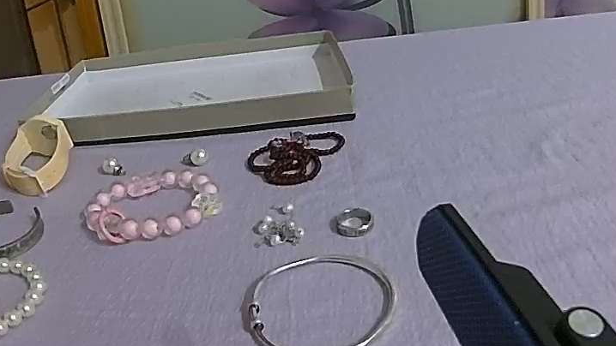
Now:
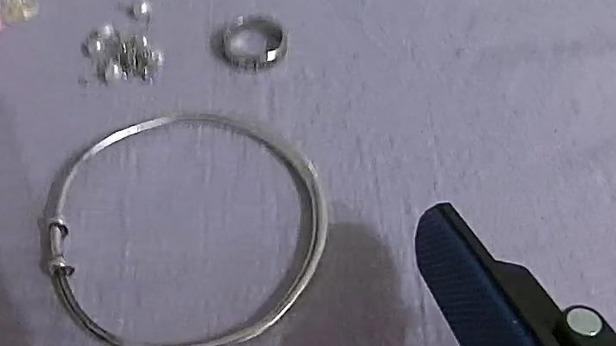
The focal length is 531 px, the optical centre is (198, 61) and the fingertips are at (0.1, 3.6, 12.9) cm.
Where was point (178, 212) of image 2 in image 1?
[319, 299]
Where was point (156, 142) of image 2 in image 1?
[304, 270]
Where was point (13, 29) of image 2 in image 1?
[208, 219]
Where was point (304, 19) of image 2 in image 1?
[384, 206]
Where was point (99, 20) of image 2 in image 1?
[263, 215]
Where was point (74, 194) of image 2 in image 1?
[261, 293]
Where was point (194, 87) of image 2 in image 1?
[322, 245]
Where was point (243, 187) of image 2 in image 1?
[352, 287]
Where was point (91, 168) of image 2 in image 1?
[269, 282]
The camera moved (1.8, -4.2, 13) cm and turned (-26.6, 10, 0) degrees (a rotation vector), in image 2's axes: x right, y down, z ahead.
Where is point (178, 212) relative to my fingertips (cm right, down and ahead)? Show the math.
Same point in image 1: (319, 299)
Lens distortion: too large to triangulate
Depth by eye ≈ 13.3 cm
Right of the camera = (x - centre x) × depth / focal length = (178 - 198) × 13.3 / 531 = -0.5 cm
Down from the camera = (y - centre y) × depth / focal length = (212 - 61) × 13.3 / 531 = 3.8 cm
Offset = (right, down, depth) - fingertips = (-0.5, 3.8, 13.3) - (0.1, 3.6, 12.9) = (-0.6, 0.2, 0.4) cm
Between the fingers? yes
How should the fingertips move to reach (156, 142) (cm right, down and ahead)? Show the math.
Same point in image 1: (304, 270)
Lens distortion: too large to triangulate
Depth by eye ≈ 15.0 cm
Right of the camera = (x - centre x) × depth / focal length = (156 - 198) × 15.0 / 531 = -1.2 cm
Down from the camera = (y - centre y) × depth / focal length = (142 - 61) × 15.0 / 531 = 2.3 cm
Offset = (right, down, depth) - fingertips = (-1.2, 2.3, 15.0) - (0.1, 3.6, 12.9) = (-1.3, -1.3, 2.1) cm
Between the fingers? no
